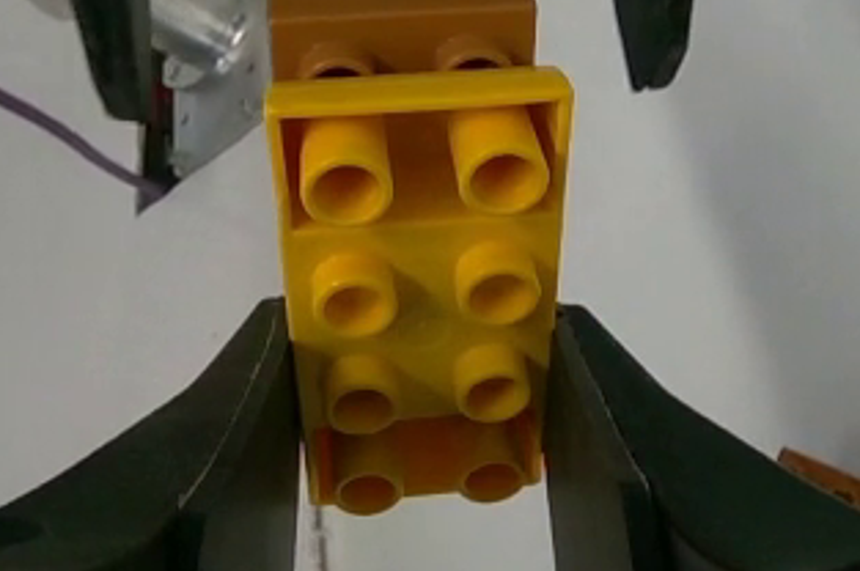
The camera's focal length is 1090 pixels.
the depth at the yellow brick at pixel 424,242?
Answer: Approximately 11.9 cm.
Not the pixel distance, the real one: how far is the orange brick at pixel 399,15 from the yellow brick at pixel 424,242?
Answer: Approximately 2.6 cm.
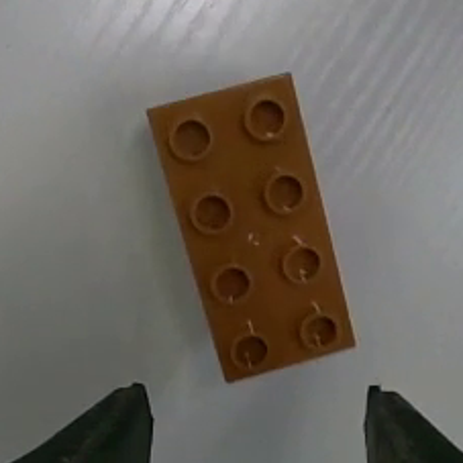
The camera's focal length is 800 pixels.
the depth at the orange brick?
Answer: Approximately 17.0 cm.
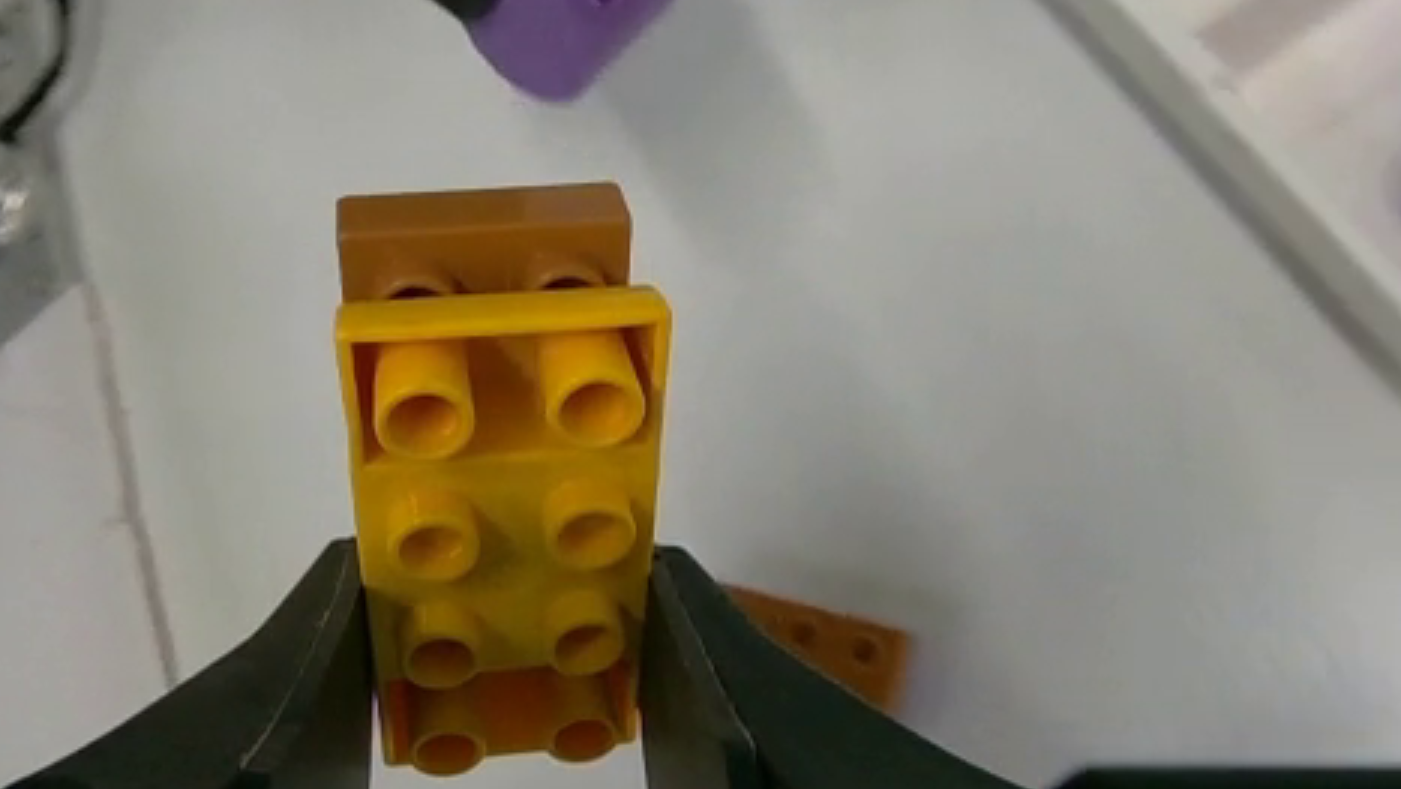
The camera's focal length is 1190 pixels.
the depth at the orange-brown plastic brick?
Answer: Approximately 12.1 cm.
